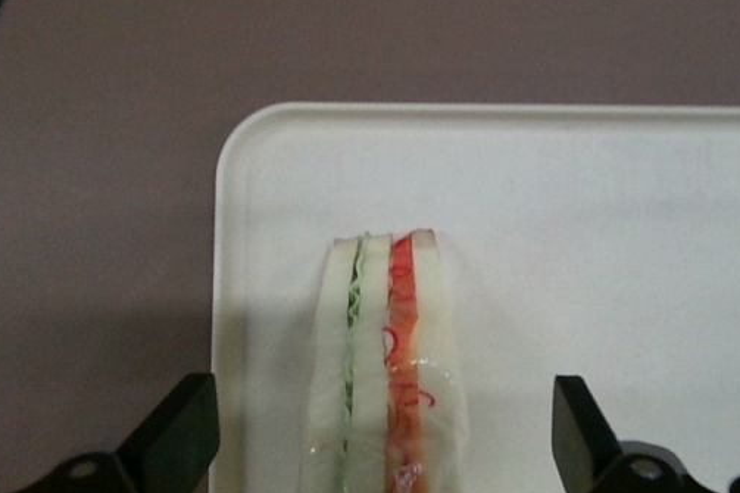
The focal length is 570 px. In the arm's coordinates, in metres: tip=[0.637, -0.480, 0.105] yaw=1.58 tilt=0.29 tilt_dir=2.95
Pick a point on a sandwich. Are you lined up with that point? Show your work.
Sandwich: at (387, 393)
Spot straight below the gripper: (391, 360)
Error right in the image ≈ -0.001 m
Error up in the image ≈ -0.010 m
Image right, in the arm's axes = (cos(yaw), sin(yaw)) = (cos(1.58), sin(1.58)) = (-0.009, 1.000)
Image up, in the arm's axes = (-sin(yaw), cos(yaw)) = (-1.000, -0.009)
Move = error right × image right + error up × image up = -0.001 × (-0.009, 1.000) + (-0.010) × (-1.000, -0.009) = (0.010, -0.001) m
Goal = tip + move = (0.637, -0.480) + (0.010, -0.001) = (0.647, -0.481) m
Length of the move = √(0.010² + (-0.001)²) = 0.010 m
Lined up (within 0.02 m)? 0.010 < 0.02, so yes
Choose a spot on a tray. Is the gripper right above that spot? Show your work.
Tray: at (664, 280)
Spot straight below the gripper: (391, 360)
Error right in the image ≈ 0.128 m
Error up in the image ≈ 0.026 m
Image right, in the arm's axes = (cos(yaw), sin(yaw)) = (cos(1.58), sin(1.58)) = (-0.009, 1.000)
Image up, in the arm's axes = (-sin(yaw), cos(yaw)) = (-1.000, -0.009)
Move = error right × image right + error up × image up = 0.128 × (-0.009, 1.000) + 0.026 × (-1.000, -0.009) = (-0.027, 0.128) m
Goal = tip + move = (0.637, -0.480) + (-0.027, 0.128) = (0.610, -0.352) m
Length of the move = √((-0.027)² + 0.128²) = 0.131 m
Lined up (within 0.02 m)? 0.131 ≥ 0.02, so no
